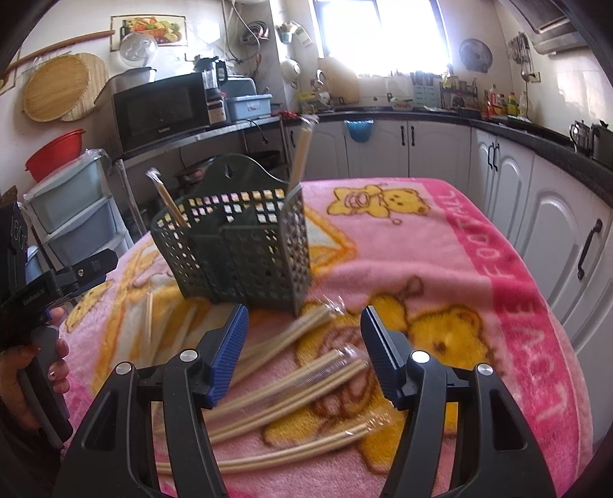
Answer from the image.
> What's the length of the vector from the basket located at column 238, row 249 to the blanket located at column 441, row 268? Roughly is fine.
9in
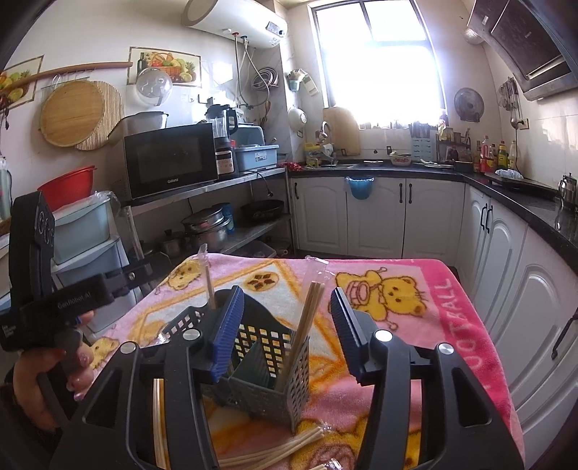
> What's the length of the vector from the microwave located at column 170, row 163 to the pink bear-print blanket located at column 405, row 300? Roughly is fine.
36in
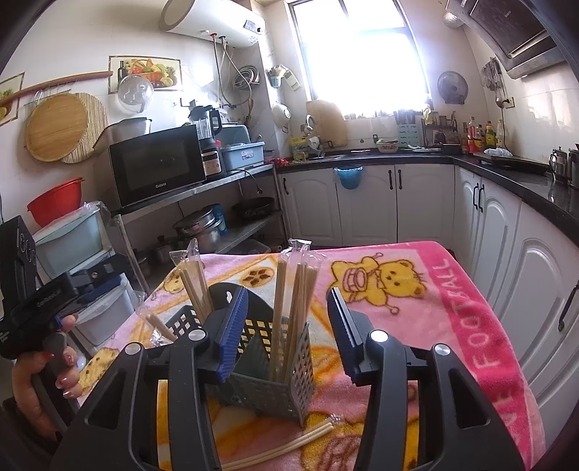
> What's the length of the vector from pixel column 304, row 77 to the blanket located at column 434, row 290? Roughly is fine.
84in
